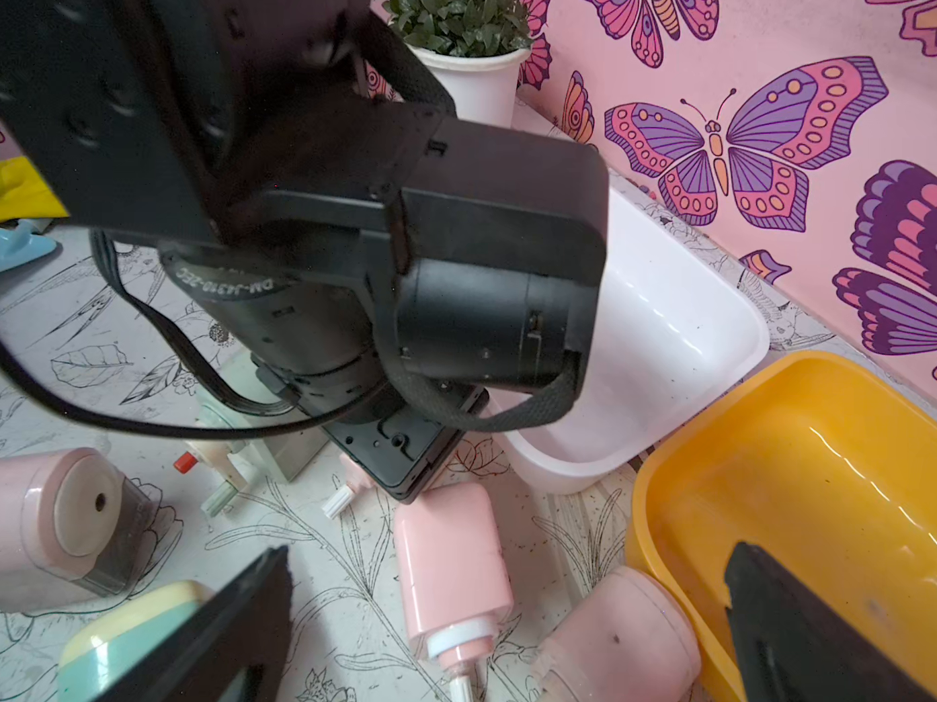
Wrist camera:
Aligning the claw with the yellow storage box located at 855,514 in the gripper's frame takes 0.262 m right and 0.192 m down.
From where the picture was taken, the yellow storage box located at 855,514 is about 0.347 m away.
